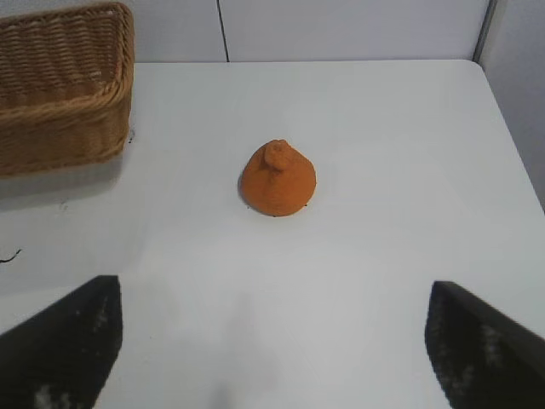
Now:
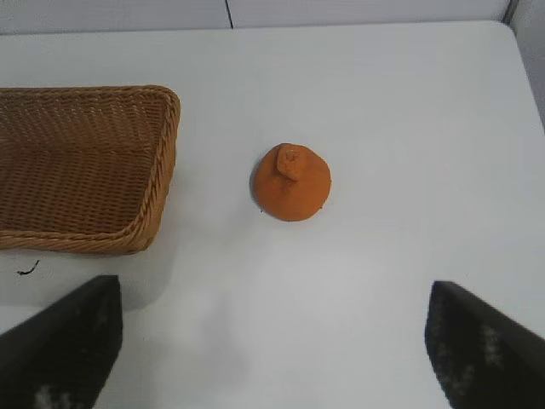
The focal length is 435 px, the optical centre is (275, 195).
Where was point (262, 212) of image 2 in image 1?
[248, 208]
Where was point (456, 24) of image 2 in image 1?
[432, 63]
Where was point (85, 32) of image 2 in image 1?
hidden
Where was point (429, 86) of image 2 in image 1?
[408, 109]
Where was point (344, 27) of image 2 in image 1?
[330, 64]
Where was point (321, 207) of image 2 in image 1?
[306, 205]
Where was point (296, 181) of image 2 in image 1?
[283, 171]
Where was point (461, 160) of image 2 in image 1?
[440, 167]
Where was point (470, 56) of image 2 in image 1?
[445, 87]
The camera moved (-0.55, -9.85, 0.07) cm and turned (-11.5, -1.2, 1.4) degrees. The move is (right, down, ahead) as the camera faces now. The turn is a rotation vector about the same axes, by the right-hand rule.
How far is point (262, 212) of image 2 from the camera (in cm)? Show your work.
In image 1: (248, 208)
Lens distortion: small
Without the rotation = (248, 208) rotated by (11.5, 1.2, -1.4) degrees = (256, 121)
Parallax in y = 121 - 212 = -91 px
Pixels from centre = 121 - 195 = -74 px
Depth = (focal length * move down - pixels from centre * move ahead) / parallax = (435 * (-9.85) - (-74) * 0.07) / (-91) = (-4284.75 - (-5.18)) / (-91) = -4279.57 / (-91) = 47.0 cm
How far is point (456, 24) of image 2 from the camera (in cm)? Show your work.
In image 1: (432, 63)
Lens distortion: small
Without the rotation = (432, 63) rotated by (11.5, 1.2, -1.4) degrees = (452, -46)
Parallax in y = -46 - 24 = -70 px
Pixels from centre = -46 - 195 = -241 px
Depth = (focal length * move down - pixels from centre * move ahead) / parallax = (435 * (-9.85) - (-241) * 0.07) / (-70) = (-4284.75 - (-16.87)) / (-70) = -4267.88 / (-70) = 61.0 cm
